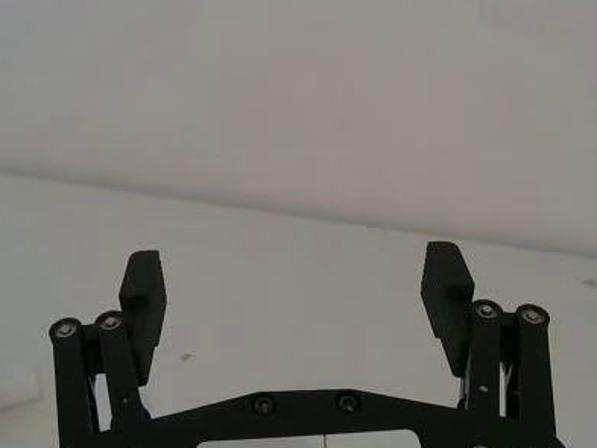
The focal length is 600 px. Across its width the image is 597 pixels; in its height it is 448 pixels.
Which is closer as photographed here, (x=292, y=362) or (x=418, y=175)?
(x=292, y=362)

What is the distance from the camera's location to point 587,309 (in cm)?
39.5

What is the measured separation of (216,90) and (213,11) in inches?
2.29

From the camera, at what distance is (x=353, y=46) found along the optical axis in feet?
1.324

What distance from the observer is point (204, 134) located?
18.07 inches

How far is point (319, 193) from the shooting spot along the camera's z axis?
47.3cm

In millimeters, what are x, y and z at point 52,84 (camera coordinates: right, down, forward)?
(-191, -109, 452)

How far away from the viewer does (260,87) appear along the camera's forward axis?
1.414 feet

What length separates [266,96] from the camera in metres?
0.434

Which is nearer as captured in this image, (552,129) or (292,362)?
(292,362)

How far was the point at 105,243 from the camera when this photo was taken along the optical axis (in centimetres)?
41.5

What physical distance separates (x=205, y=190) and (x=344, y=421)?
386 millimetres

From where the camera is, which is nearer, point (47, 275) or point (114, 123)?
point (47, 275)

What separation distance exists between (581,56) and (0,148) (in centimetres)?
44.8

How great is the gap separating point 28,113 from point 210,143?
5.97 inches

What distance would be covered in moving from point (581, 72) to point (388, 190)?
15.4 centimetres

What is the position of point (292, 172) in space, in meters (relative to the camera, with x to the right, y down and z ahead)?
(-0.005, -0.041, 0.467)

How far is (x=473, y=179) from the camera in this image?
1.470 ft

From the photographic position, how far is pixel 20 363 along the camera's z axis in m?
0.322

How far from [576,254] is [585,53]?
149mm

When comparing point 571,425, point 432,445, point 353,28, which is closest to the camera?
point 432,445

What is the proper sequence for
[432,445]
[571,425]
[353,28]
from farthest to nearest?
[353,28], [571,425], [432,445]

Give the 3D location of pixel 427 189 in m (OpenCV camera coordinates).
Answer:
(0.097, -0.027, 0.457)
